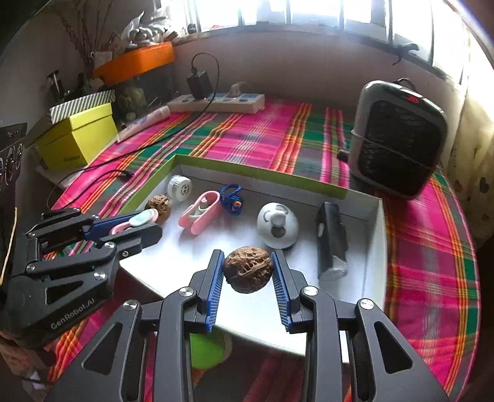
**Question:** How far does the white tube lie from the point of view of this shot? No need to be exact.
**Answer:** ~15 inches.

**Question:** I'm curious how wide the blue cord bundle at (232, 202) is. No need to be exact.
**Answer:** ~1 inch.

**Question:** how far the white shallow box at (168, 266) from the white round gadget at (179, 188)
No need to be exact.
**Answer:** ~3 inches.

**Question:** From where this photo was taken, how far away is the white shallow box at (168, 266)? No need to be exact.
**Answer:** ~6 inches.

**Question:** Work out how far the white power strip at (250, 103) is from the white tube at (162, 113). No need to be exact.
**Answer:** ~8 inches.

